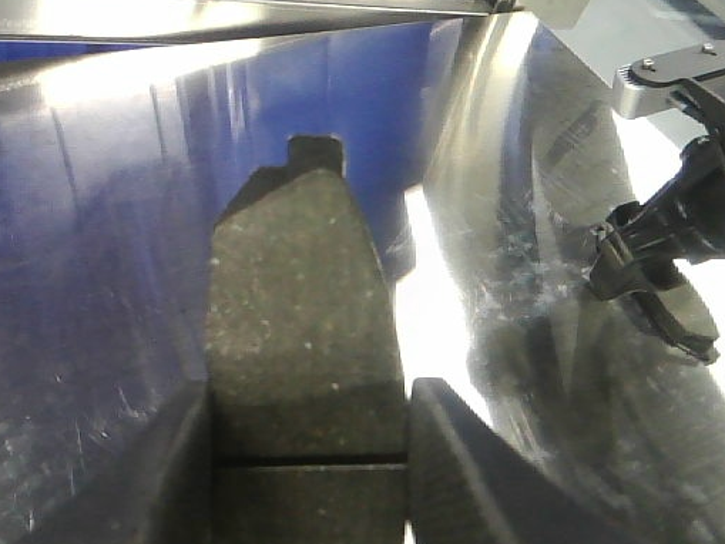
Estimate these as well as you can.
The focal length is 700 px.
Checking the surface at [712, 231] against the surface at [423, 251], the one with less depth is the surface at [712, 231].
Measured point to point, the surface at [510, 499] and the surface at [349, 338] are 4.0 centimetres apart.
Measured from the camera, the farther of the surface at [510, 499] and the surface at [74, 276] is the surface at [74, 276].
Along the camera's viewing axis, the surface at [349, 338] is 11.5 centimetres out.
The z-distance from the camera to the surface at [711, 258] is 40.9 centimetres.
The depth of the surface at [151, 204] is 44.2 centimetres.
